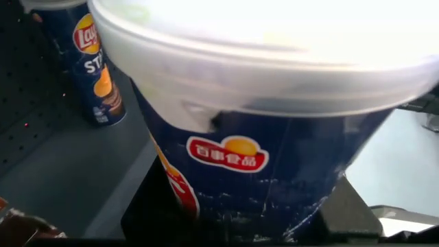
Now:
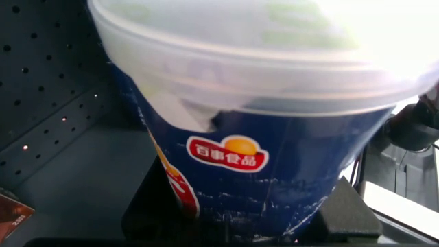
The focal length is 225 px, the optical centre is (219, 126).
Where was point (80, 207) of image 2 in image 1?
[51, 193]
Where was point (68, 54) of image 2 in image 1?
[25, 71]
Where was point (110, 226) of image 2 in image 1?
[80, 201]
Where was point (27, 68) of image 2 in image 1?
out of view
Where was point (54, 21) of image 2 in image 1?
[11, 45]
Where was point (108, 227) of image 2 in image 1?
[78, 202]
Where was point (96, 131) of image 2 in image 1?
[57, 136]
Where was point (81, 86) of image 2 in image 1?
[39, 98]
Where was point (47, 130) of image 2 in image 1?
[12, 137]
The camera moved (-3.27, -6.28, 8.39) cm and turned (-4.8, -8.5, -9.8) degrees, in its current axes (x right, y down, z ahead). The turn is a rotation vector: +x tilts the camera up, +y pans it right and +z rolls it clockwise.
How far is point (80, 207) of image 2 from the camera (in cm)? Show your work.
In image 1: (51, 193)
Lens distortion: small
Without the rotation = (51, 193) rotated by (4.8, 8.5, 9.8) degrees = (94, 144)
Disparity in y = 144 - 207 = -63 px
Pixels from centre = 144 - 126 = 18 px
Depth = (focal length * move down - pixels from centre * move ahead) / disparity = (225 * (-6.28) - 18 * 8.39) / (-63) = (-1413 - 151.02) / (-63) = -1564.02 / (-63) = 24.8 cm
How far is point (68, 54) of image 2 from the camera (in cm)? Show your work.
In image 1: (25, 71)
Lens distortion: small
Without the rotation = (25, 71) rotated by (4.8, 8.5, 9.8) degrees = (85, 30)
Disparity in y = 30 - 54 = -24 px
Pixels from centre = 30 - 126 = -96 px
Depth = (focal length * move down - pixels from centre * move ahead) / disparity = (225 * (-6.28) - (-96) * 8.39) / (-24) = (-1413 - (-805.44)) / (-24) = -607.56 / (-24) = 25.3 cm
